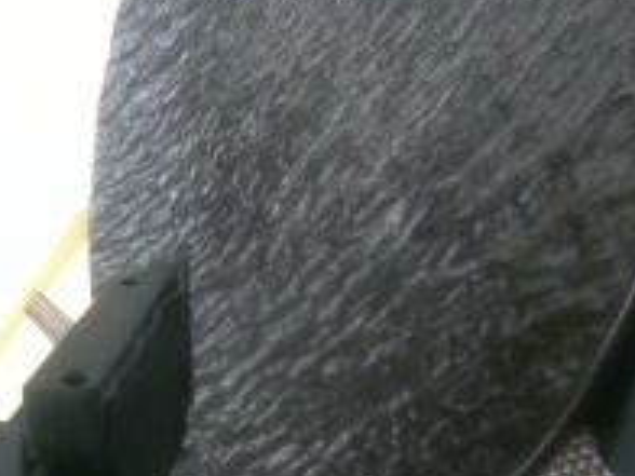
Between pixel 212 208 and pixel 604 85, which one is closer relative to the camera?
pixel 604 85

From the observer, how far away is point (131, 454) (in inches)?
3.18

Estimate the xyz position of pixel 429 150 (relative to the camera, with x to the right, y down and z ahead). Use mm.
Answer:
(20, -16, 130)

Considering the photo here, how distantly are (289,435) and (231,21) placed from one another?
11.6 cm

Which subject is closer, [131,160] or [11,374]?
[131,160]

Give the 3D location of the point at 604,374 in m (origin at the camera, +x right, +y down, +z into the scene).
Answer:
(0.030, 0.014, 0.072)

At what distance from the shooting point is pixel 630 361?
7.7cm

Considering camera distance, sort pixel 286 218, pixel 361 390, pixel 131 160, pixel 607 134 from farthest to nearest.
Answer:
pixel 131 160 → pixel 286 218 → pixel 361 390 → pixel 607 134

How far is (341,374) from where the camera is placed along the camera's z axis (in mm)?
138

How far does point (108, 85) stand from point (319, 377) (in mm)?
145

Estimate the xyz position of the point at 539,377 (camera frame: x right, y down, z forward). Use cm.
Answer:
(2.9, 1.9, 9.3)

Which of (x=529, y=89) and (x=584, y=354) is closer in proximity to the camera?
(x=584, y=354)

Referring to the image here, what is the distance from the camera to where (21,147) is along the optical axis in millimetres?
436

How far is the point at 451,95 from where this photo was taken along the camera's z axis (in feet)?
0.416

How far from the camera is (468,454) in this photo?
0.332ft

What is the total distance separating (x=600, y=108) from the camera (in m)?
0.095

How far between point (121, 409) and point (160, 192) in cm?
14.6

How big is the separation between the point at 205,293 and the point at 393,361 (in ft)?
0.258

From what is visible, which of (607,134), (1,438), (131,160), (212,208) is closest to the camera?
(1,438)

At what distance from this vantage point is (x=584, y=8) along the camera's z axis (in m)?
0.101

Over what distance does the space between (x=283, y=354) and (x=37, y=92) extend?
0.322m

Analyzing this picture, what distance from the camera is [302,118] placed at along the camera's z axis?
0.166 meters

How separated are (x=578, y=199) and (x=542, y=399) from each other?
1.09 inches
